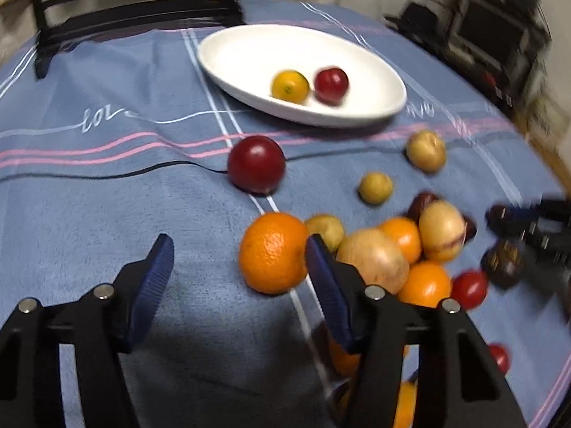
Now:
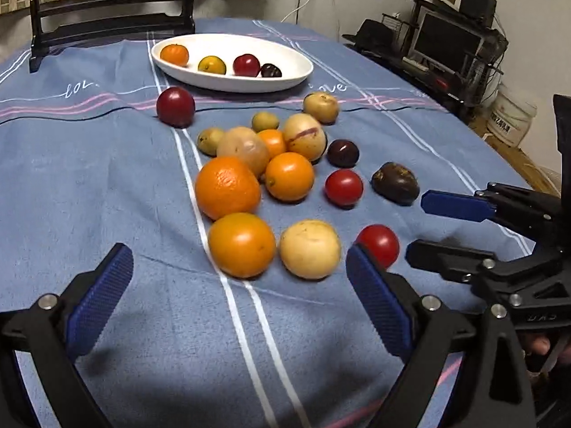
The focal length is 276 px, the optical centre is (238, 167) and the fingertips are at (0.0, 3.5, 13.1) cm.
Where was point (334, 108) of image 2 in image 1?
[443, 156]
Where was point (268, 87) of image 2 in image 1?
[365, 121]
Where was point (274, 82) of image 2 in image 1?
[373, 115]
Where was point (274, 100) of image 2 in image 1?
[369, 136]
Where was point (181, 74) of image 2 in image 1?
[247, 98]
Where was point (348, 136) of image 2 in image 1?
[450, 191]
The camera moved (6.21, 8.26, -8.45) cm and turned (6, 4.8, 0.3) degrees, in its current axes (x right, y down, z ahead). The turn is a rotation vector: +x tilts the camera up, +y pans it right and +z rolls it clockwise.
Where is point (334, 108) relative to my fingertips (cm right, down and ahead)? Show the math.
Match in image 1: (443, 156)
Lens distortion: noticeable, but triangulation still works here
Corrected for the turn = (443, 156) rotated by (-6, -4.8, -0.3) degrees = (409, 184)
Shift in y = 184 − 108 = 76 px
Pixels from centre = 184 − 167 = 17 px
Depth = (focal length × move down − pixels from centre × move ahead) ÷ shift = (276 × 8.26 − 17 × (-8.45)) ÷ 76 = (2279.76 − (-143.65)) ÷ 76 = 2423.41 ÷ 76 = 31.9 cm
Right of the camera ≈ 11.7 cm
Down from the camera ≈ -7.3 cm
Offset = (right, down, depth) − fingertips = (11.7, -7.3, 31.9) − (0.0, 3.5, 13.1) = (11.7, -10.8, 18.8) cm
Is that point where the fingertips would close? no
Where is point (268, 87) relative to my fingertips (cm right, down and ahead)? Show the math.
Match in image 1: (365, 121)
Lens distortion: too large to triangulate
Depth by eye ≈ 33.4 cm
Right of the camera ≈ 3.7 cm
Down from the camera ≈ -10.1 cm
Offset = (right, down, depth) − fingertips = (3.7, -10.1, 33.4) − (0.0, 3.5, 13.1) = (3.7, -13.6, 20.3) cm
Is that point where the fingertips would close? no
